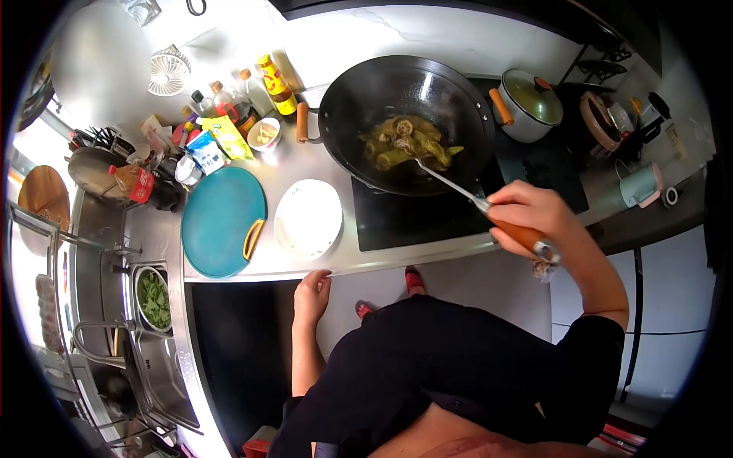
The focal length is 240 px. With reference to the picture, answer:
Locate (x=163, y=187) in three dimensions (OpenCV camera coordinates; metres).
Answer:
(-0.713, -0.098, 0.600)

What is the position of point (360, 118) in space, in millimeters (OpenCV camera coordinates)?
(-10, -242, 556)

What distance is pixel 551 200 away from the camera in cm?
19.0

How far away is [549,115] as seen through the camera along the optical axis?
477 millimetres

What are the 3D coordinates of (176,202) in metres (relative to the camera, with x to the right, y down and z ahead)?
(-0.726, -0.047, 0.687)

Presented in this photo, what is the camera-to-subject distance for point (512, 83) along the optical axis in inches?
17.99

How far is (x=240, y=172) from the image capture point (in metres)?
0.692

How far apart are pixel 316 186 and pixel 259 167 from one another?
24.4 centimetres

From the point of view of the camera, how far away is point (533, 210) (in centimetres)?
19.6

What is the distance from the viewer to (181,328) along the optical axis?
53.8 cm

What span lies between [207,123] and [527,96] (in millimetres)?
907

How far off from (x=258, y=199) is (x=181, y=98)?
46.7 centimetres

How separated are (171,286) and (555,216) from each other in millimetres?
998

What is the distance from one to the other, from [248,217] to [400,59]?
0.621m

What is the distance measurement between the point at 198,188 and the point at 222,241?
0.810 ft

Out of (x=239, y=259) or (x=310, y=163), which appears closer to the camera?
(x=239, y=259)

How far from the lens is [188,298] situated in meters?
0.596

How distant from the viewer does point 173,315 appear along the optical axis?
553 mm

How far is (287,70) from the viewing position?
0.579 metres
